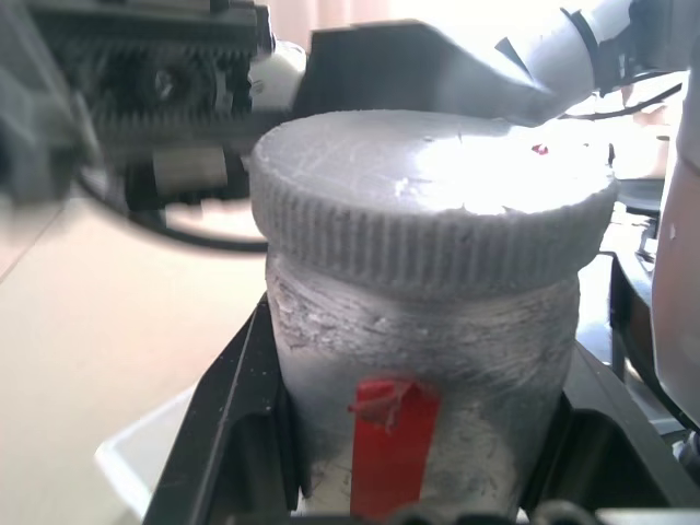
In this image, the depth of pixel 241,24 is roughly 3.8in.
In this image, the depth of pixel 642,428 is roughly 2.3in.
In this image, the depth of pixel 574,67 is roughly 9.9in.
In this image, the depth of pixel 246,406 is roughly 2.4in.
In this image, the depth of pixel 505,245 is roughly 2.0in.
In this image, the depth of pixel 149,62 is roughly 3.5in.
